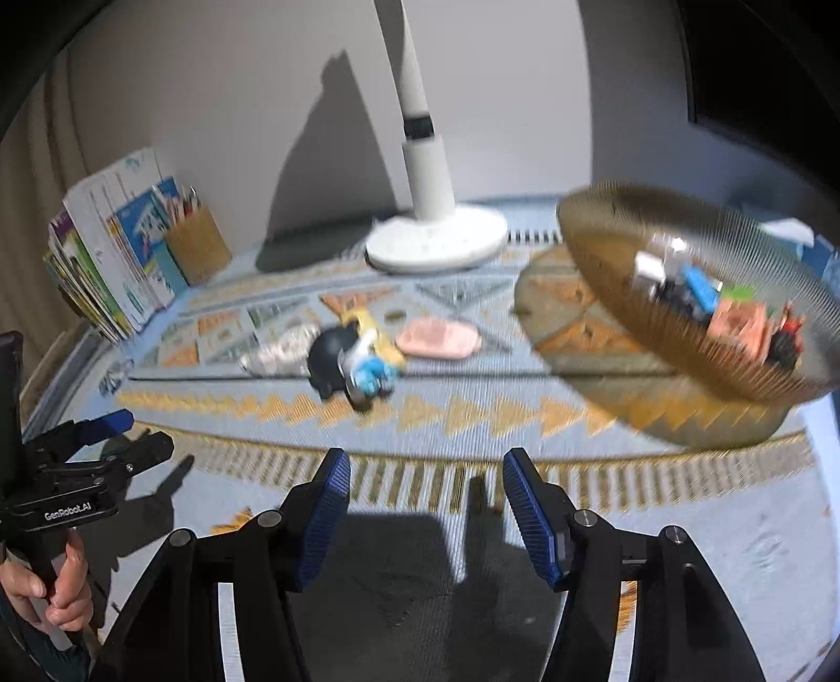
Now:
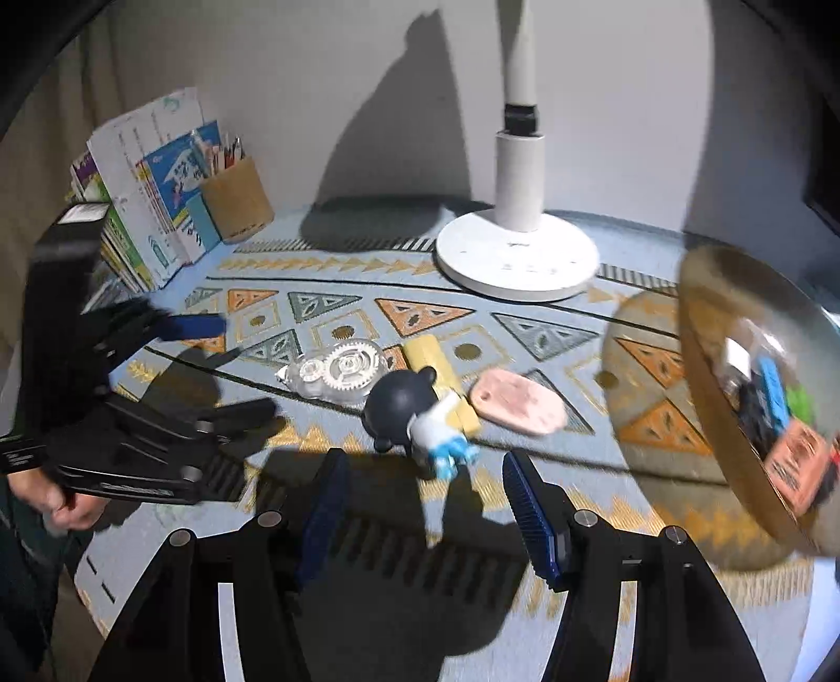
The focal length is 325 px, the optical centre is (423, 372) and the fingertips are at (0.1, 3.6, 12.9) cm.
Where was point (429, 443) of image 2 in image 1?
[356, 371]
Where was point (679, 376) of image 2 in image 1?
[595, 297]
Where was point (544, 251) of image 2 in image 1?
[456, 228]
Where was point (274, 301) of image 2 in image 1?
[236, 317]
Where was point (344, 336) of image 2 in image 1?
[294, 326]
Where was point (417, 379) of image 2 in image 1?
[345, 331]
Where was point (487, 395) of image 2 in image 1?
[409, 336]
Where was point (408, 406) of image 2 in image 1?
[337, 349]
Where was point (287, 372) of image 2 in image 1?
[247, 359]
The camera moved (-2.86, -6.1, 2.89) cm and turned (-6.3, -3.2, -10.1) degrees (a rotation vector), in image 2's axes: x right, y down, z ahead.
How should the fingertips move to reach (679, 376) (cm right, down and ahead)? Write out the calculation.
Match in image 1: (595, 297)
Lens distortion: too large to triangulate
Depth by eye ≈ 18.6 cm
Right of the camera ≈ 19.1 cm
Down from the camera ≈ 0.3 cm
From the fingertips = (right, down, depth) − fingertips = (19.1, 0.3, 18.6) − (0.1, 3.6, 12.9) = (19.0, -3.3, 5.7) cm
Is that point where the fingertips would close? no
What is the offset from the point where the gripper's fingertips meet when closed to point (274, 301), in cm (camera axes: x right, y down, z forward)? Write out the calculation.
Match in image 1: (236, 317)
Lens distortion: too large to triangulate
Depth by eye ≈ 29.2 cm
Right of the camera ≈ -14.7 cm
Down from the camera ≈ -7.0 cm
From the fingertips = (right, down, depth) − fingertips = (-14.7, -7.0, 29.2) − (0.1, 3.6, 12.9) = (-14.8, -10.6, 16.3) cm
Is that point where the fingertips would close? no
